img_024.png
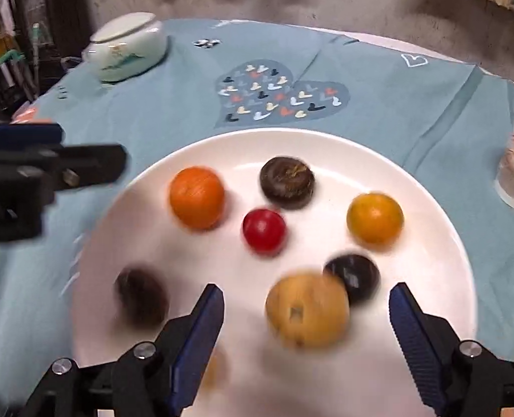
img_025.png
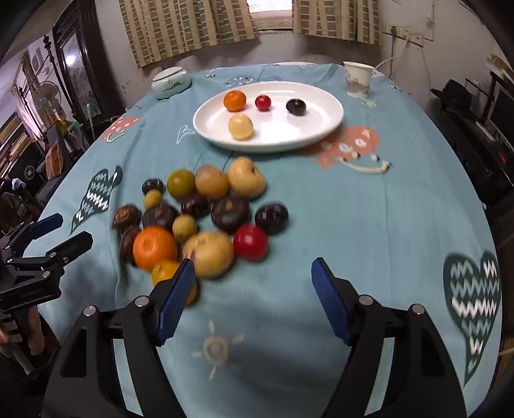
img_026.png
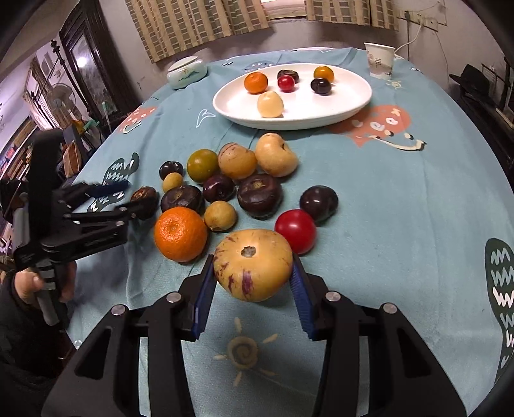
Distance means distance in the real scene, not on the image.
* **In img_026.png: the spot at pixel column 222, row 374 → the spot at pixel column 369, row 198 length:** 18.4 centimeters
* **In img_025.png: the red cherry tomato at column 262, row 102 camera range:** 32.2 centimeters
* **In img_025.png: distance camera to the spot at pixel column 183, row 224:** 18.7 centimeters
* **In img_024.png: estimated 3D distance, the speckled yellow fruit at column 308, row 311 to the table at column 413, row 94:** 30.7 centimeters
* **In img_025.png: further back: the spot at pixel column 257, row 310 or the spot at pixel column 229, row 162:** the spot at pixel column 229, row 162
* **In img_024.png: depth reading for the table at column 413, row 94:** 32.2 centimeters
